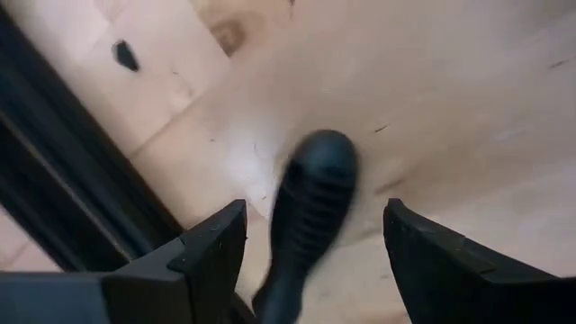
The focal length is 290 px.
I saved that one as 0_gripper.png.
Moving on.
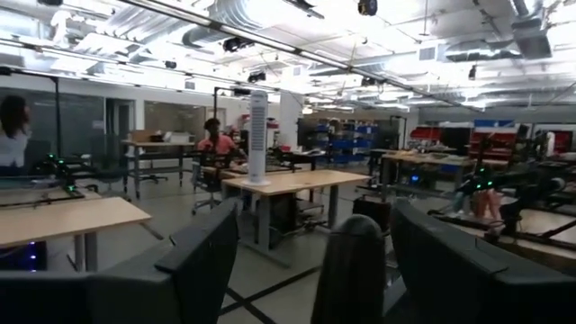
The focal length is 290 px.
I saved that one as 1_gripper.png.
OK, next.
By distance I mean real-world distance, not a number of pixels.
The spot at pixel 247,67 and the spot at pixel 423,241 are 208.2 in apart.
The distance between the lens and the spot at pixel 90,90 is 174.0 in.
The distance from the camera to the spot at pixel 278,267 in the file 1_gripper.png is 109.5 in.
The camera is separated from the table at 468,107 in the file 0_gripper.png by 3.5 in.
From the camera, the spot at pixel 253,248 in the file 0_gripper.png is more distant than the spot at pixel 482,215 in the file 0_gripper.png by 1.4 in.
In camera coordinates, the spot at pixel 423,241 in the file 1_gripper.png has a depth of 3.2 in.
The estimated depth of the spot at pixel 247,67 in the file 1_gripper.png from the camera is 198.1 in.
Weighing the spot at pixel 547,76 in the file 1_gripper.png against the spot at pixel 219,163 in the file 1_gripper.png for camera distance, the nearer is the spot at pixel 219,163 in the file 1_gripper.png.
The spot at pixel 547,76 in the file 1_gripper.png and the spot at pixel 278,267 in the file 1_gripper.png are 197.9 in apart.
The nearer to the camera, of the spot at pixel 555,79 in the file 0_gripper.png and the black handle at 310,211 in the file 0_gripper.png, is the spot at pixel 555,79 in the file 0_gripper.png.
